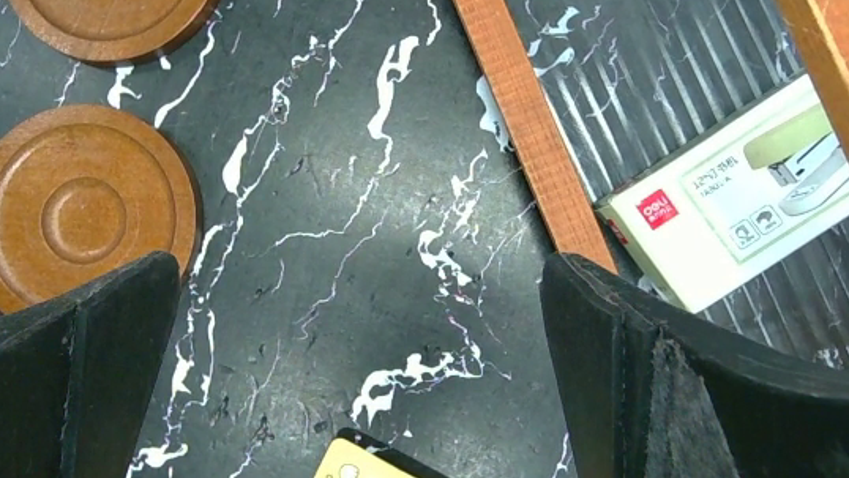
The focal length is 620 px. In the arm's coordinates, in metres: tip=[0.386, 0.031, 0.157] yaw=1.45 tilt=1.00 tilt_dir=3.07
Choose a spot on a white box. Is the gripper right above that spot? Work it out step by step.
White box: pixel (755, 188)
Going straight down, the gripper lands at: (388, 265)
Error right in the picture ≈ 0.146 m
Error up in the picture ≈ 0.030 m
Picture right, in the arm's axes = (cos(yaw), sin(yaw)) = (cos(1.45), sin(1.45)) = (0.121, 0.993)
Picture up, in the arm's axes = (-sin(yaw), cos(yaw)) = (-0.993, 0.121)
Move = error right × picture right + error up × picture up = 0.146 × (0.121, 0.993) + 0.030 × (-0.993, 0.121) = (-0.012, 0.149) m
Goal = tip + move = (0.386, 0.031) + (-0.012, 0.149) = (0.374, 0.180) m
Distance to move = √((-0.012)² + 0.149²) = 0.149 m
Lined up (within 0.02 m)? 0.149 ≥ 0.02, so no
